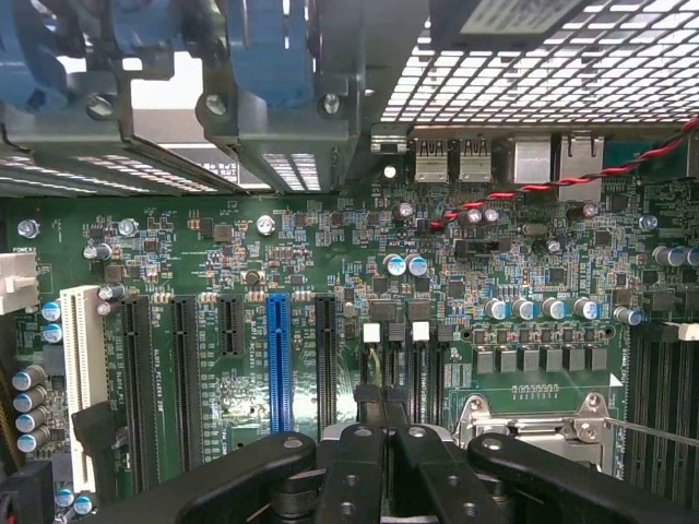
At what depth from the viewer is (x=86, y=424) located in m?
0.169

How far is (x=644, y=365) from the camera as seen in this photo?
195 millimetres

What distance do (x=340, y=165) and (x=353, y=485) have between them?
7.5 centimetres

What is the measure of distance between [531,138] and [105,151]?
0.141 m

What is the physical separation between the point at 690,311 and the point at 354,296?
156 mm

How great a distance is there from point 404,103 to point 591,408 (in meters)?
0.167

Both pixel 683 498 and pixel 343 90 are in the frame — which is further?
pixel 683 498

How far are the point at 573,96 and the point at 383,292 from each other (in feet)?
0.339

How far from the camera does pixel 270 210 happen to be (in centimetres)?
18.6

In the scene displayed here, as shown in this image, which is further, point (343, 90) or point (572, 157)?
point (572, 157)

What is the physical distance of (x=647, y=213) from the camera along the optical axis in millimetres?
194

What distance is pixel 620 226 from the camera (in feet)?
0.635

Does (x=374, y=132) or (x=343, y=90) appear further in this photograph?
(x=374, y=132)

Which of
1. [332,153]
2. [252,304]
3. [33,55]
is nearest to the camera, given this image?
[33,55]

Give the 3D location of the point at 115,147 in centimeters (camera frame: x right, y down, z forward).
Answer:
(-4.5, -2.3, 8.3)

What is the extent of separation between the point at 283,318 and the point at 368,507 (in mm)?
115

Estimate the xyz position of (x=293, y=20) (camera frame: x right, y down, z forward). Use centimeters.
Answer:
(-0.8, -3.6, 6.3)

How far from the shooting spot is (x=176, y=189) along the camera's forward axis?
164 mm

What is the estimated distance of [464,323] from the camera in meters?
0.194

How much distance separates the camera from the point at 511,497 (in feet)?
0.309

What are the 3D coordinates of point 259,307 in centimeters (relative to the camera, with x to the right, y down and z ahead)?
(-3.9, 1.8, 18.9)

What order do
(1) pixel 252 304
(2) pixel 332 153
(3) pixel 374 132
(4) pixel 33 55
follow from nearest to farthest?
(4) pixel 33 55 → (2) pixel 332 153 → (3) pixel 374 132 → (1) pixel 252 304

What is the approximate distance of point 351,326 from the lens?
7.50 inches
